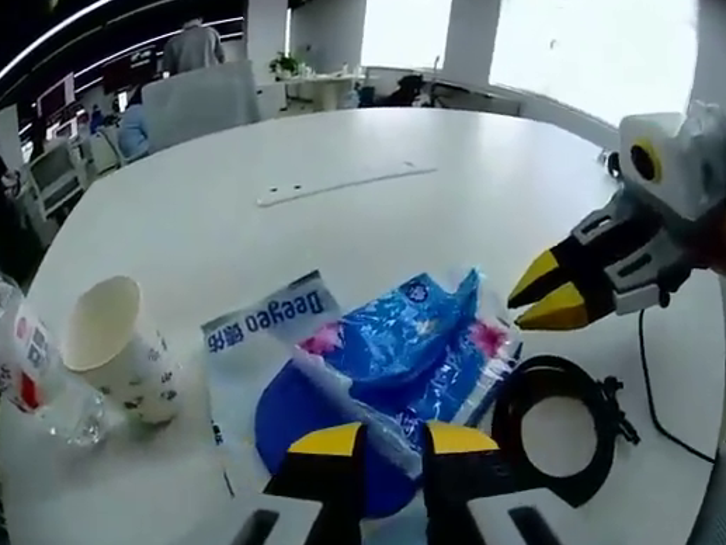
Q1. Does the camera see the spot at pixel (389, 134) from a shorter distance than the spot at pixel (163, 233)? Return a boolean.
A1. False

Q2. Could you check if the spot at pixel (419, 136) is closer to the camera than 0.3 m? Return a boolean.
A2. False

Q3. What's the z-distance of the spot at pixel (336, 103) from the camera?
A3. 3.206 m

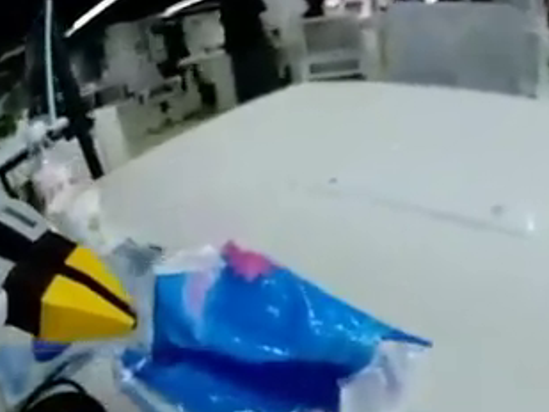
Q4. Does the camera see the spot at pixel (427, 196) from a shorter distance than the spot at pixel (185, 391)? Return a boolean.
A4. False

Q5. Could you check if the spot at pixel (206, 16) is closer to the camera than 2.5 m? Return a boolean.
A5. False

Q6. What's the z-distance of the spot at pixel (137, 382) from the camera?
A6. 0.157 m

